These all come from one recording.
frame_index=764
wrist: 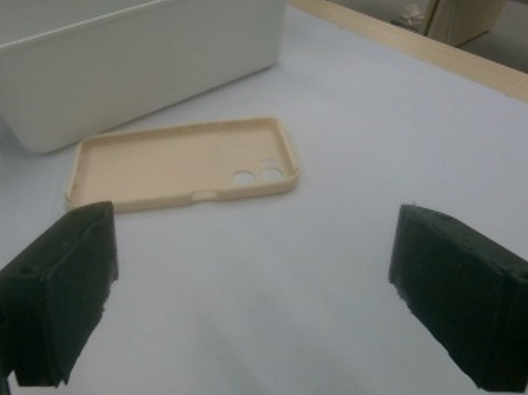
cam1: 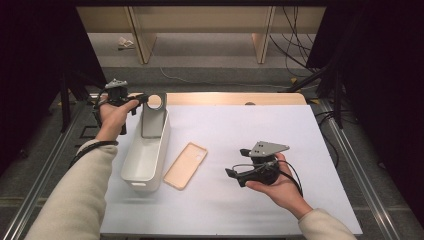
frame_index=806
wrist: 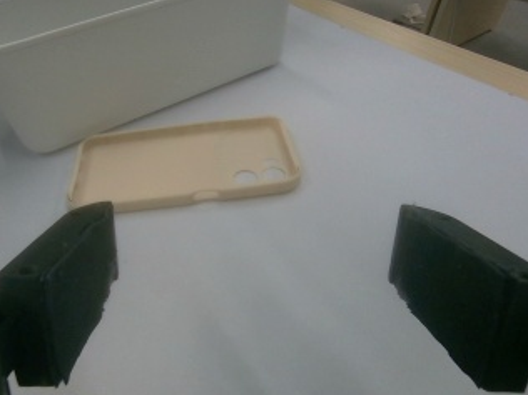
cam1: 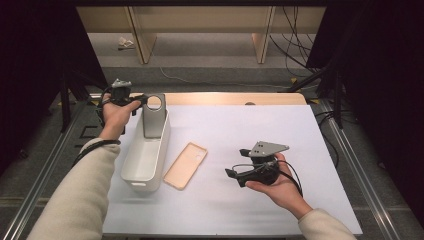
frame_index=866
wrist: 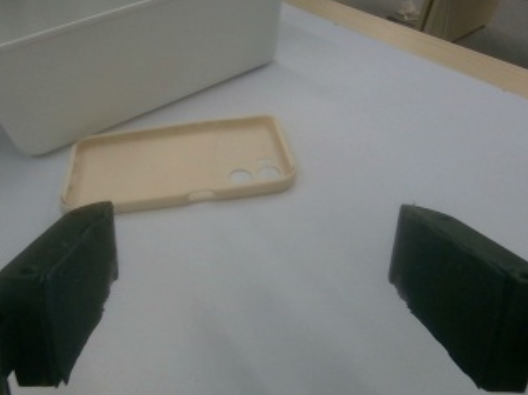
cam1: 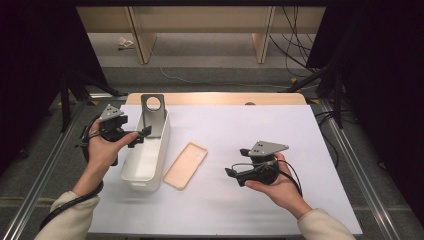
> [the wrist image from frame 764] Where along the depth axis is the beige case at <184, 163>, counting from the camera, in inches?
Somewhere near 11.2 in.
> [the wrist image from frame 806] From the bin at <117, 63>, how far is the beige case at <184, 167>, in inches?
That's roughly 3.8 in.
